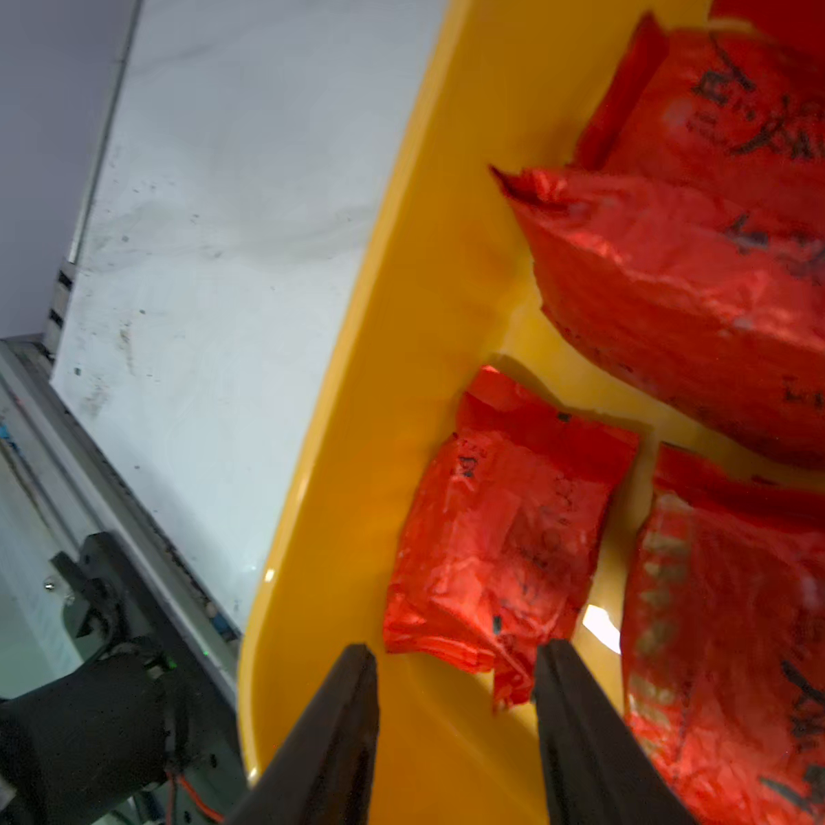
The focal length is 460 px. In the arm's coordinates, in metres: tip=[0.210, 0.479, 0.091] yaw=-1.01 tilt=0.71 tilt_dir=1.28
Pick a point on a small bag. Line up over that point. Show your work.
Small bag: at (507, 544)
Where the gripper would land: (525, 602)
Gap right in the image: about -0.005 m
Gap up in the image: about 0.014 m
Image right, in the arm's axes = (cos(yaw), sin(yaw)) = (cos(-1.01), sin(-1.01)) = (0.532, -0.847)
Image up, in the arm's axes = (-sin(yaw), cos(yaw)) = (0.847, 0.532)
Move = gap right * image right + gap up * image up = -0.005 * (0.532, -0.847) + 0.014 * (0.847, 0.532) = (0.009, 0.012) m
New position = tip + move = (0.210, 0.479) + (0.009, 0.012) = (0.219, 0.491) m
Distance to move = sqrt(0.009^2 + 0.012^2) = 0.015 m
Lined up before the move (within 0.02 m)? 0.015 < 0.02, so yes
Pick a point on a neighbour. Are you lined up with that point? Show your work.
Neighbour: at (785, 642)
Where the gripper would land: (525, 602)
Gap right in the image: about 0.060 m
Gap up in the image: about 0.004 m
Image right, in the arm's axes = (cos(yaw), sin(yaw)) = (cos(-1.01), sin(-1.01)) = (0.532, -0.847)
Image up, in the arm's axes = (-sin(yaw), cos(yaw)) = (0.847, 0.532)
Move = gap right * image right + gap up * image up = 0.060 * (0.532, -0.847) + 0.004 * (0.847, 0.532) = (0.035, -0.049) m
New position = tip + move = (0.210, 0.479) + (0.035, -0.049) = (0.245, 0.430) m
Distance to move = sqrt(0.035^2 + (-0.049)^2) = 0.060 m
Lined up (within 0.02 m)? 0.060 >= 0.02, so no
